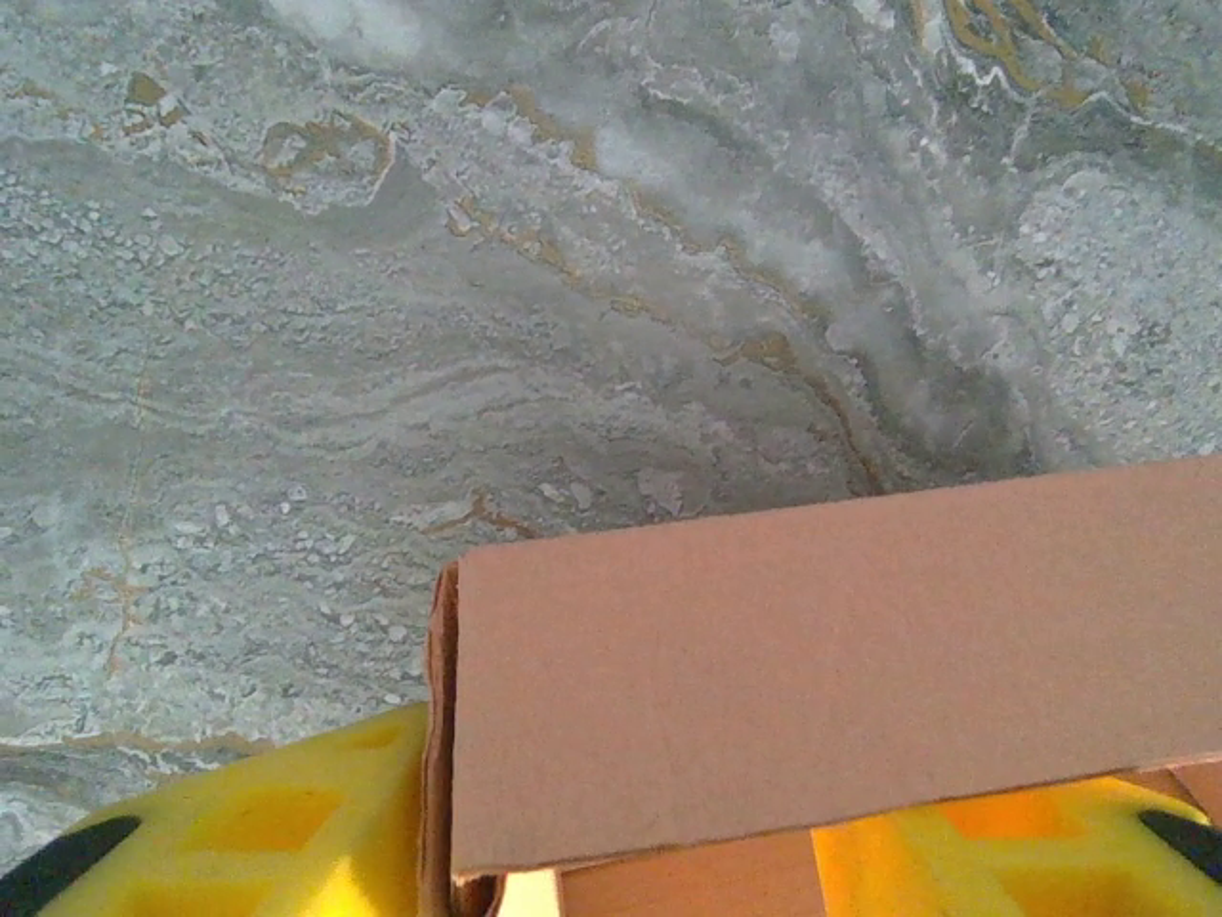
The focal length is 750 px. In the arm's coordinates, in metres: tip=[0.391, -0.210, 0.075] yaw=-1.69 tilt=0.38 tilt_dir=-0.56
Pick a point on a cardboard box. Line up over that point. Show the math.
Cardboard box: pixel (669, 698)
Where the gripper would land: (583, 608)
Gap right in the picture ≈ 0.000 m
Gap up in the picture ≈ 0.016 m, after correcting for the viewing angle (in raw pixels, the point is below the landing spot)
Picture right, in the arm's axes = (cos(yaw), sin(yaw)) = (cos(-1.69), sin(-1.69)) = (-0.119, -0.993)
Picture up, in the arm's axes = (-sin(yaw), cos(yaw)) = (0.993, -0.119)
Move = gap right × picture right + gap up × picture up = 0.000 × (-0.119, -0.993) + 0.016 × (0.993, -0.119) = (0.016, -0.002) m
Target = tip + move = (0.391, -0.210) + (0.016, -0.002) = (0.407, -0.212) m
Distance to move = √(0.016² + (-0.002)²) = 0.016 m
Already lined up (within 0.02 m)? 0.016 < 0.02, so yes
